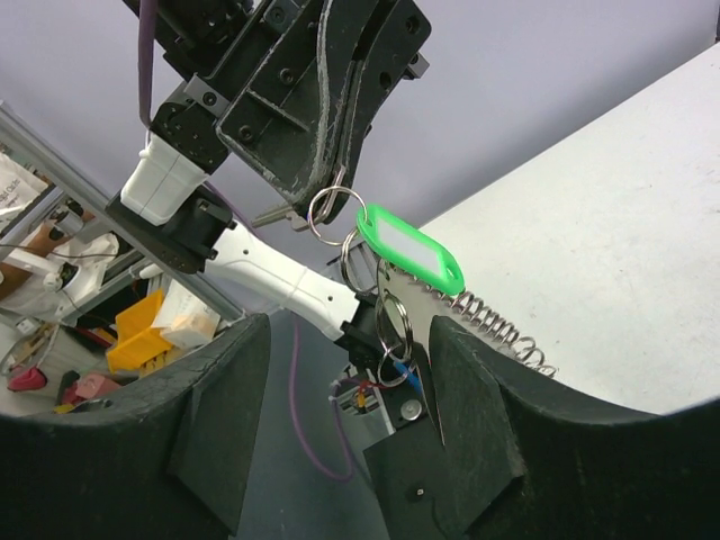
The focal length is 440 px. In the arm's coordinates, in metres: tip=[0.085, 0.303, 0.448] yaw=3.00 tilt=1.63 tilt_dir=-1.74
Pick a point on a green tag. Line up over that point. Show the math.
Green tag: at (394, 239)
Spot straight below the gripper: below the image
Error right in the image ≈ 0.026 m
Error up in the image ≈ 0.010 m
Image right, in the arm's axes = (cos(yaw), sin(yaw)) = (cos(3.00), sin(3.00)) = (-0.990, 0.141)
Image up, in the arm's axes = (-sin(yaw), cos(yaw)) = (-0.141, -0.990)
Move = error right × image right + error up × image up = 0.026 × (-0.990, 0.141) + 0.010 × (-0.141, -0.990) = (-0.027, -0.006) m
Target = tip + move = (0.085, 0.303) + (-0.027, -0.006) = (0.058, 0.297) m
Distance to move = √((-0.027)² + (-0.006)²) = 0.028 m
Lined up before the move (within 0.02 m)? 0.028 ≥ 0.02, so no
